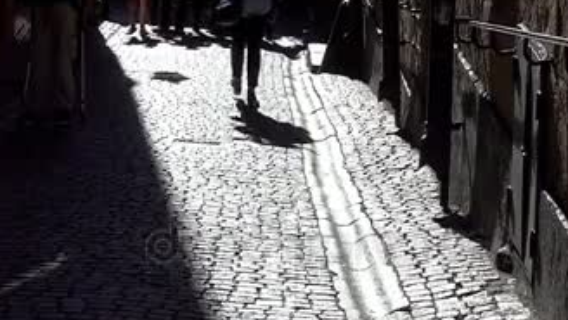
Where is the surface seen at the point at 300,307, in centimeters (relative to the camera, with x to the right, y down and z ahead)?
(8, 69, 954)

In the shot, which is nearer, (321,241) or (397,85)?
(321,241)

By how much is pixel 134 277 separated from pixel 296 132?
7.37 meters

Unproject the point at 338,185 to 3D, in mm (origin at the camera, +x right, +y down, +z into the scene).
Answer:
(374, 178, 14007)

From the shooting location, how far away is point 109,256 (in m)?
10.4

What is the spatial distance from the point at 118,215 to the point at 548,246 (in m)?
3.63

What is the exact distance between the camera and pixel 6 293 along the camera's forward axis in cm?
921

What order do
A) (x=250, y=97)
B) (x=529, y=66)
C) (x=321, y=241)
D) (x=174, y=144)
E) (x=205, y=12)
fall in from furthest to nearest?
(x=205, y=12), (x=250, y=97), (x=174, y=144), (x=321, y=241), (x=529, y=66)

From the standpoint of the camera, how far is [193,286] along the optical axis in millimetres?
9719

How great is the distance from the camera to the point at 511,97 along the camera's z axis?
1041 cm

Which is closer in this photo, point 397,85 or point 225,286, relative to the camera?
point 225,286

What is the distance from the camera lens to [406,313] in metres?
9.43

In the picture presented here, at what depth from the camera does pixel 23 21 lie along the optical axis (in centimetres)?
2609

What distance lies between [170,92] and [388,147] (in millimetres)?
4426

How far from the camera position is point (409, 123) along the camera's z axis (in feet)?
53.3

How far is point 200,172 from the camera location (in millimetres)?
14036

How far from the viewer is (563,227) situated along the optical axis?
27.8ft

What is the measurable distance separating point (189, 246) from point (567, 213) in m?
2.89

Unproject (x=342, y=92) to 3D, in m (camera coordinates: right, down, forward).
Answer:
(0.59, -0.68, 20.58)

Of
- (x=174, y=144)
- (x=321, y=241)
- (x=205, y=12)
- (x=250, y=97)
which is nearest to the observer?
(x=321, y=241)

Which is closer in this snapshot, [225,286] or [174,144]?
[225,286]

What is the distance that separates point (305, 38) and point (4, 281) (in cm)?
1939

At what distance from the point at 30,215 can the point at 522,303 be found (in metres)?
3.39
